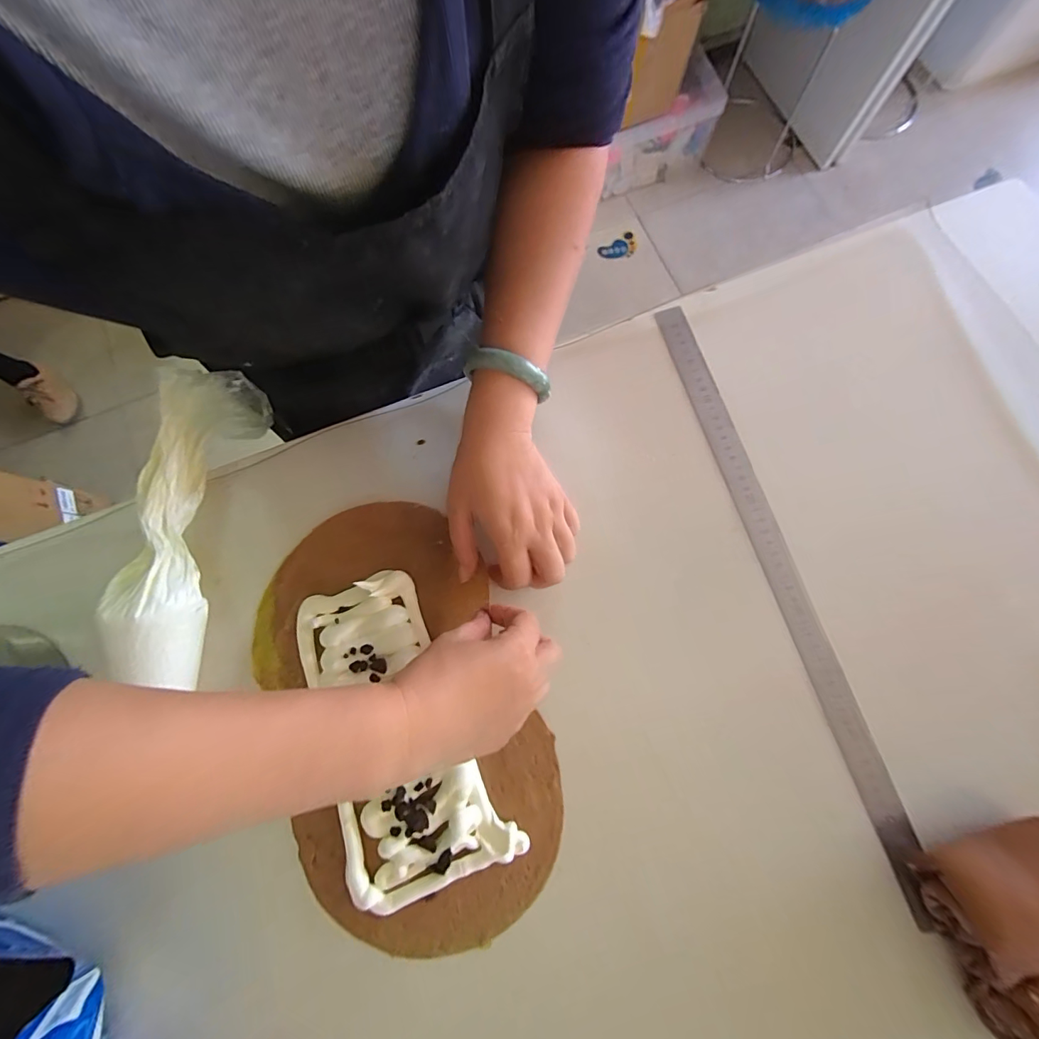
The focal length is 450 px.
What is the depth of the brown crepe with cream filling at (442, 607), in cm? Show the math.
Edges: (353, 508), (463, 953)
Physical span ≈ 36.3 cm
Span in the image = √((463 - 353)² + (953 - 508)²) = 458 px
Depth = focal length · physical span / span in the image = 450 · 36.3 / 458 = 35.7 cm
